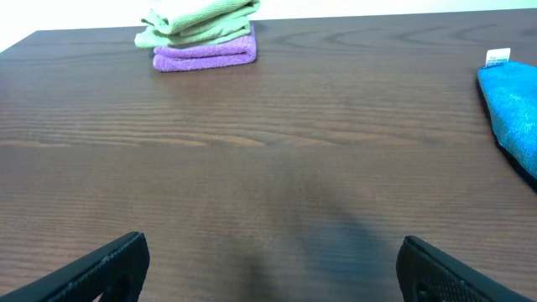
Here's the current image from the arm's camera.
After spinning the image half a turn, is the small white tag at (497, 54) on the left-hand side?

yes

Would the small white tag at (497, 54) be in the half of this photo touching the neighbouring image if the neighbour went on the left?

no

